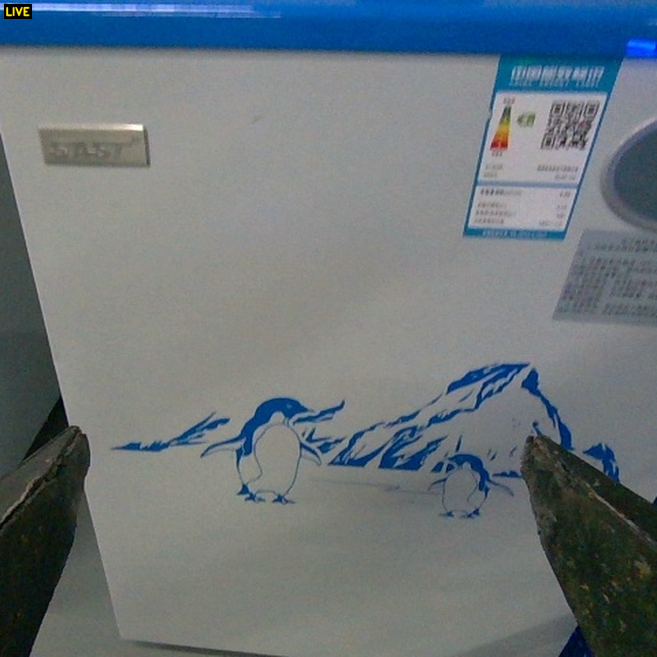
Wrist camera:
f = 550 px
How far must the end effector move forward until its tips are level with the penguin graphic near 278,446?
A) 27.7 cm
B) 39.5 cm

A

